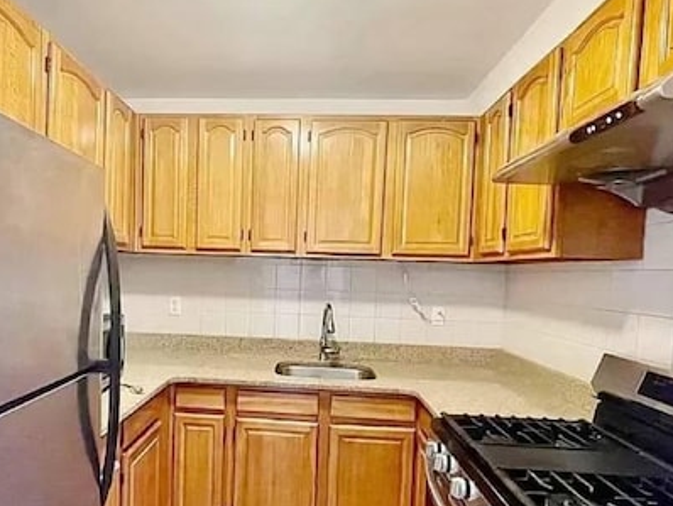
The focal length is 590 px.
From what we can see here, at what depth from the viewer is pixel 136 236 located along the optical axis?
117 inches

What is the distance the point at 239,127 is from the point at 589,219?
171 centimetres

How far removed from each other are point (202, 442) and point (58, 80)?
1.67 m

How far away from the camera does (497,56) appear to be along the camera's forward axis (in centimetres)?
276

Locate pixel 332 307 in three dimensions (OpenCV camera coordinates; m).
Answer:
(-0.03, 0.31, 3.30)

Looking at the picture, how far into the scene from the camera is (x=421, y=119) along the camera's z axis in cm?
304

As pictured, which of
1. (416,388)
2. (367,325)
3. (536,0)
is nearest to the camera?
(536,0)

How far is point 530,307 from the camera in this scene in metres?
2.96

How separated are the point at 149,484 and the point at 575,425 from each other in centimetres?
167

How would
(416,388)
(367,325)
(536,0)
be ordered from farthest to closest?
(367,325) → (416,388) → (536,0)

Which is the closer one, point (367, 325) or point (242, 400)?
point (242, 400)

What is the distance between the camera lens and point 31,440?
0.96 meters

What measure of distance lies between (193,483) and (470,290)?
179 cm

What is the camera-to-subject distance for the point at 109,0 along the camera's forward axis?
216 centimetres

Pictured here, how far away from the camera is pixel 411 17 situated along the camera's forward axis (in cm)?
234

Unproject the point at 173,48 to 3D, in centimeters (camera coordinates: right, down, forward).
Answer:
(-72, -90, 260)

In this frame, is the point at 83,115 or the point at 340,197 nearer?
the point at 83,115

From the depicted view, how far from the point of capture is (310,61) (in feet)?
9.07

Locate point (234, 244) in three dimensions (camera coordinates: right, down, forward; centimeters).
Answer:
(-53, -4, 300)

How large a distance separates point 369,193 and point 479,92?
2.60ft

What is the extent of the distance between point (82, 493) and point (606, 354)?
67.5 inches

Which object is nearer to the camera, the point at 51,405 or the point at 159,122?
the point at 51,405

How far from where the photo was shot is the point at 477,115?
313cm
